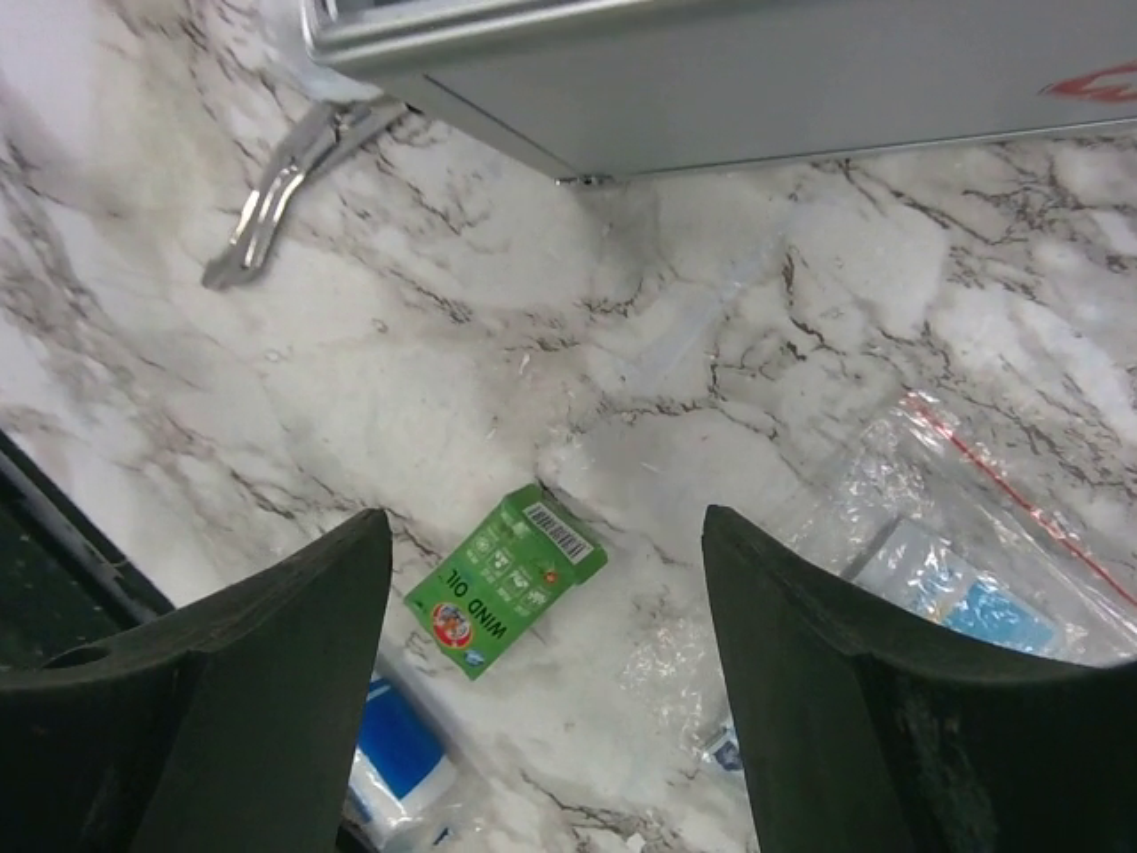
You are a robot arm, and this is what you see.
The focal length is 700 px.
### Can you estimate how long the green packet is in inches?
Estimated 2.3 inches.

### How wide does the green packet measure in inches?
It's about 1.2 inches across.

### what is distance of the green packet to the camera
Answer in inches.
Somewhere near 7.9 inches.

